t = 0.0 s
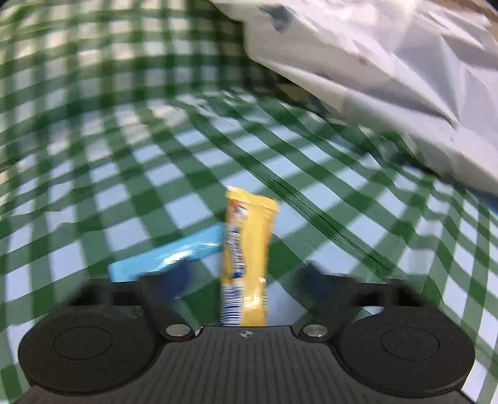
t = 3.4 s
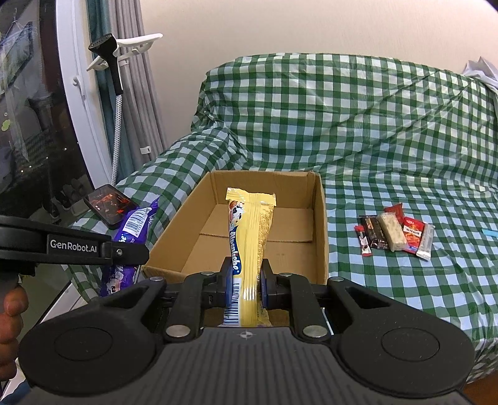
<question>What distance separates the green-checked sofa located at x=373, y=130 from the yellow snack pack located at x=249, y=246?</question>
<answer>about 29.2 in</answer>
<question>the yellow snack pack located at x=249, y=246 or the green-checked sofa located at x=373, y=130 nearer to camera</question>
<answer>the yellow snack pack</answer>
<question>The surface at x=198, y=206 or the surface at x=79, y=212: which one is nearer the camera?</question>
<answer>the surface at x=198, y=206</answer>
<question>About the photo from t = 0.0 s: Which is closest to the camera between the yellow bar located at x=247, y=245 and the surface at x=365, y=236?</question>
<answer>the yellow bar located at x=247, y=245</answer>
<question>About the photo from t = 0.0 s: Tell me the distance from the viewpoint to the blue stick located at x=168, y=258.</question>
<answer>about 6.1 in</answer>
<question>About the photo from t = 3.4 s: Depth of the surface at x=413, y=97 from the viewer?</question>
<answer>about 23.3 in</answer>
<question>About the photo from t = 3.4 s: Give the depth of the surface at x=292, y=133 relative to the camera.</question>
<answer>about 30.4 in</answer>
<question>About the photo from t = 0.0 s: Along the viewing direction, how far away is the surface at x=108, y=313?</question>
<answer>about 2.3 in</answer>
